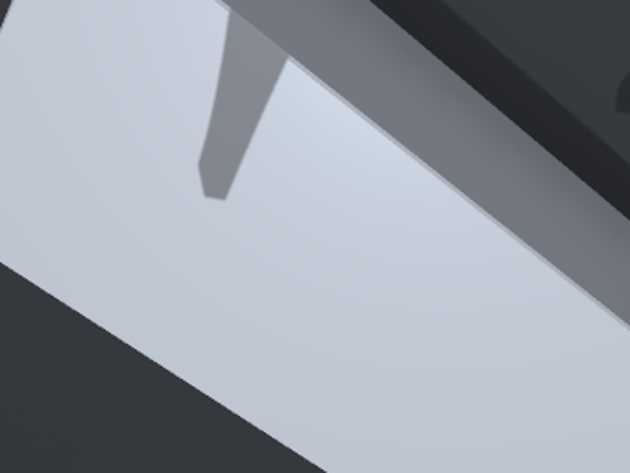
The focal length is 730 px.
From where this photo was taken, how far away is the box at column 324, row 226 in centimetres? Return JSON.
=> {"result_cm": 19.1}
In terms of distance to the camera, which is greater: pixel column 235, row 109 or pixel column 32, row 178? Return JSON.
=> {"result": "pixel column 32, row 178"}
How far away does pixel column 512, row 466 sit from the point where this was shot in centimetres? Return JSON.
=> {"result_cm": 22.3}
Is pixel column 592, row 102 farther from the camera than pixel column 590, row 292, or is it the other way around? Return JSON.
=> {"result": "pixel column 592, row 102"}
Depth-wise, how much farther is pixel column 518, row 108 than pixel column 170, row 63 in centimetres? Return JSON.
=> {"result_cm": 5.2}
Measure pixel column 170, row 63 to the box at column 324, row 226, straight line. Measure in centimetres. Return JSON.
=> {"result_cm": 5.5}
